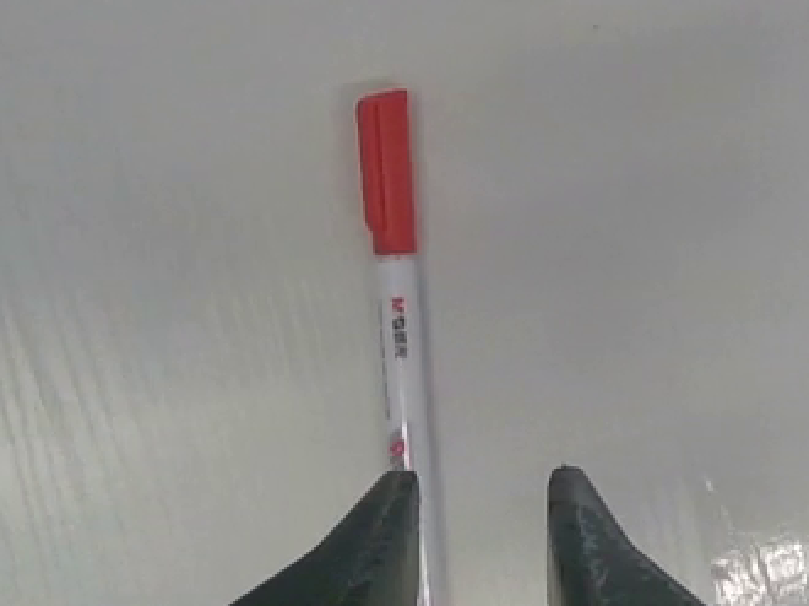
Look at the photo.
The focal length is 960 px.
Prompt: To narrow the gripper's gap from the red-ended pen at <381, 111>, is a move to the left or to the right needed?
Response: left

Prompt: If the gripper travels 5.9 in the way it's pointing, do its fingertips pass the point level with the red-ended pen at <381, 111>? Answer yes or no.
Response: Yes

